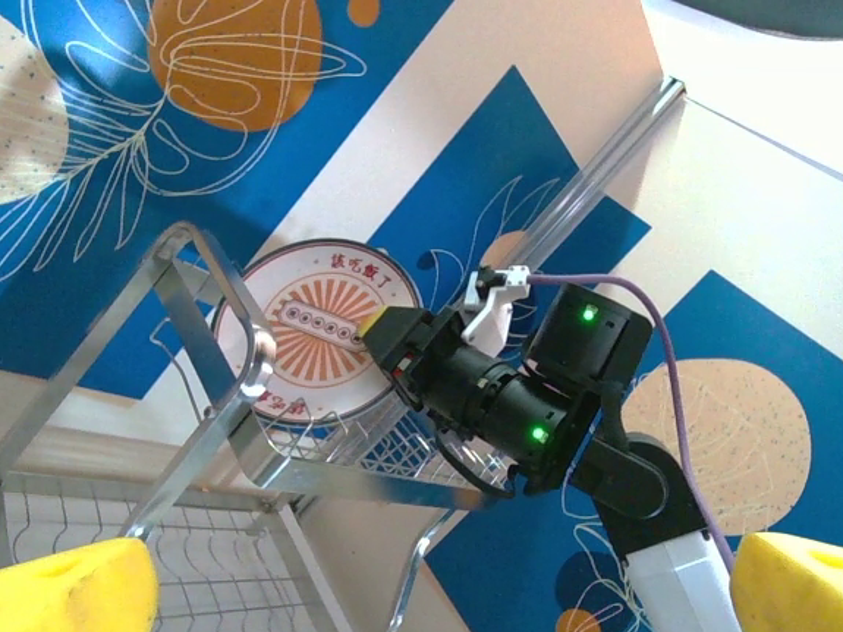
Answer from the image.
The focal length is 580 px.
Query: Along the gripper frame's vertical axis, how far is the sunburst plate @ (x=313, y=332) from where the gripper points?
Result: Down: 5.0 inches
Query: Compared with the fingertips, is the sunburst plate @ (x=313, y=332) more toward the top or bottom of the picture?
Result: Top
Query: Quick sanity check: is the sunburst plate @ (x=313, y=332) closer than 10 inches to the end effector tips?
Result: No
